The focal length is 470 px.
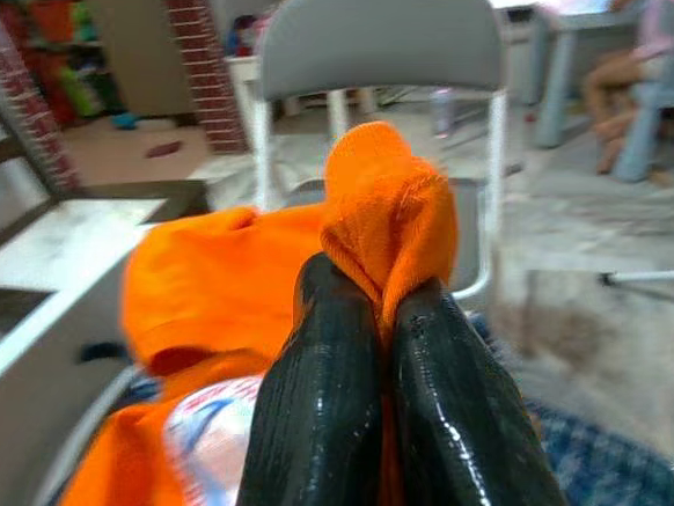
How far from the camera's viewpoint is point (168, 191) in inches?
37.72

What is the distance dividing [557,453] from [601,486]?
2.6cm

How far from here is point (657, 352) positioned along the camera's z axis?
0.99 metres

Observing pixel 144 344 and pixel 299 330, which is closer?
pixel 299 330

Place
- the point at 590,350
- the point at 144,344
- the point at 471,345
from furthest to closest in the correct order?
the point at 590,350 → the point at 144,344 → the point at 471,345

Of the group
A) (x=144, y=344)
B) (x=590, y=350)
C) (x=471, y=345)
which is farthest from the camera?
(x=590, y=350)

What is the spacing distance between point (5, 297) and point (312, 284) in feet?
3.00

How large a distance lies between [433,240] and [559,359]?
1.08 meters

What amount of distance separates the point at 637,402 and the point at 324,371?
1078 millimetres

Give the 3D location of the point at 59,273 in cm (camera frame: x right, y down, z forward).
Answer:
(-48.3, 3.6, 81.2)

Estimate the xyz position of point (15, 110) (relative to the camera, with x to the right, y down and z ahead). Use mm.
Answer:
(-729, -323, 1054)

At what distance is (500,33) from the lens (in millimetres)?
735

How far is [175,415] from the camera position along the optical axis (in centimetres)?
18.9

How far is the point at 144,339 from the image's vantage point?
0.699 feet

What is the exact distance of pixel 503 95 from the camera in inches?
29.89

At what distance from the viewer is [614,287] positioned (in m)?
1.16

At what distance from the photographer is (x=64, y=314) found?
369mm

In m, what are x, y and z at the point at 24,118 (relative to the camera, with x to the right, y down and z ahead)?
(-0.719, -0.310, 1.070)

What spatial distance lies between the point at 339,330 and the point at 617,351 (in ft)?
3.75

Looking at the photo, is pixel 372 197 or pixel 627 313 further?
pixel 627 313

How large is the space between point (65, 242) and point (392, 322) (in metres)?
0.96

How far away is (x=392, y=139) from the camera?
9.3 cm
